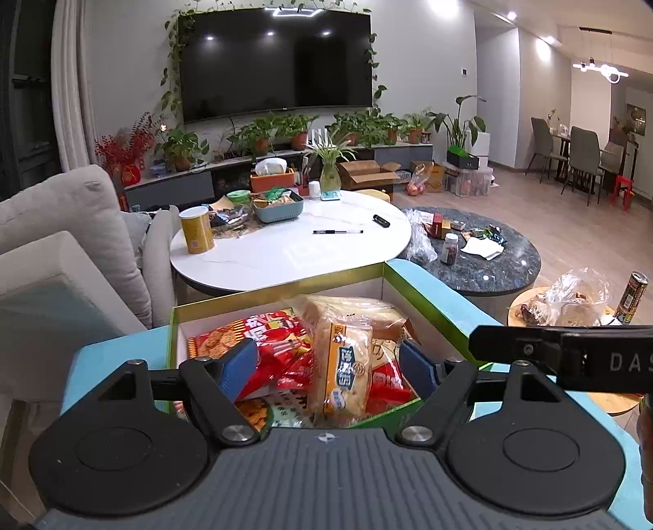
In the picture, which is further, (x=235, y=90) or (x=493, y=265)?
(x=235, y=90)

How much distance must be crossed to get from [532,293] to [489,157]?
3.954 meters

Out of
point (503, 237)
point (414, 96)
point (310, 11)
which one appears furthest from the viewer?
point (414, 96)

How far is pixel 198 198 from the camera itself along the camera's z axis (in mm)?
2032

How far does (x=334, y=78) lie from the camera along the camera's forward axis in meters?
2.139

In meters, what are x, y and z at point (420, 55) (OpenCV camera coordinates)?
(0.904, -2.102, 2.294)

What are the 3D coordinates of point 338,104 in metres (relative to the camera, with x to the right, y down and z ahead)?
(0.092, -1.404, 2.271)

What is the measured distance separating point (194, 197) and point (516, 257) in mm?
2019

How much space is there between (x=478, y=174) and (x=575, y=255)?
1.147 meters

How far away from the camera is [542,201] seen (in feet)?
8.487

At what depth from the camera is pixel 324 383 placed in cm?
21.0

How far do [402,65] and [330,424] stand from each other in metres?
2.999

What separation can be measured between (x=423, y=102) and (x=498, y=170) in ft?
5.914

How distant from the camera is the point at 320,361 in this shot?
0.723ft

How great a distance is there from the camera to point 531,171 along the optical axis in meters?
3.586

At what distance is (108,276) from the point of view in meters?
0.417

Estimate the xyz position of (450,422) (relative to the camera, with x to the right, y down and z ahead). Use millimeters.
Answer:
(30, 37, 65)

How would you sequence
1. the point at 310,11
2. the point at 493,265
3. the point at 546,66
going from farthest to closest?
the point at 546,66, the point at 310,11, the point at 493,265

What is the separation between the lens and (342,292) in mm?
387

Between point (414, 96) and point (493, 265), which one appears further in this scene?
point (414, 96)

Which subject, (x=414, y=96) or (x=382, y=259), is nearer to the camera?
(x=382, y=259)

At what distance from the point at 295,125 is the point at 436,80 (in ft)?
5.235

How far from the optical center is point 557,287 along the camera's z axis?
47.2 cm
